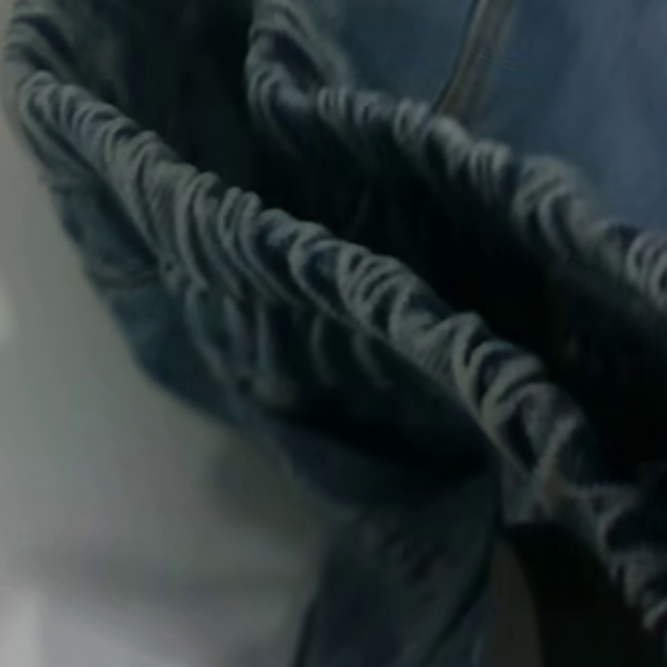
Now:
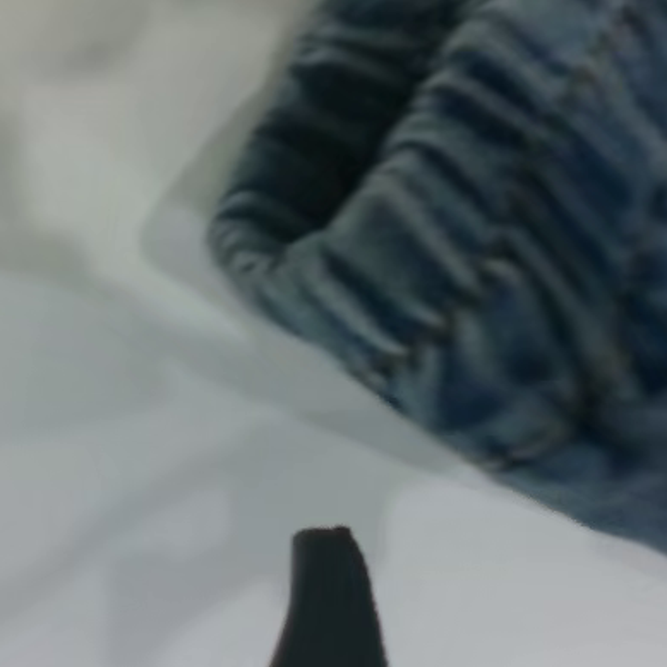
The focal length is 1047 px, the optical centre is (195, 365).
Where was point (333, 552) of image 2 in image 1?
on the gripper
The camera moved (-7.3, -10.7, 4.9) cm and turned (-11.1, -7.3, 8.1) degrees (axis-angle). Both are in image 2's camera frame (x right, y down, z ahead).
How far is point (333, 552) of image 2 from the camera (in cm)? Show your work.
Match in image 1: it moves with the camera, so can't triangulate
Depth by eye ≈ 11.8 cm
